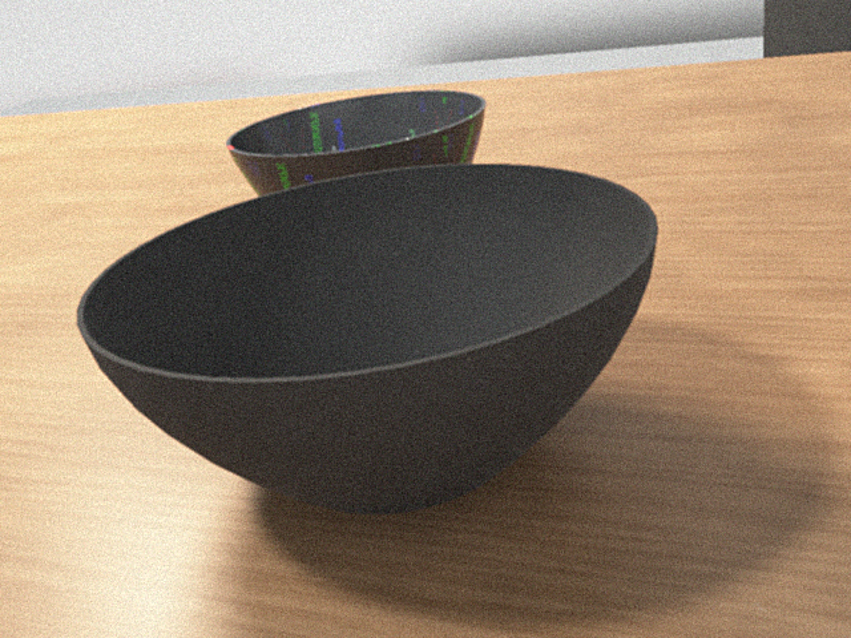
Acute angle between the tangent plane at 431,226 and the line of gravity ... 28°
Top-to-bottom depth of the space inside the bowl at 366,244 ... 6 centimeters
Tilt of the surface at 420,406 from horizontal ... 70°
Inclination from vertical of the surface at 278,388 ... 8°
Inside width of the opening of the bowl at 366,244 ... 16 centimeters
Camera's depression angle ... 24°
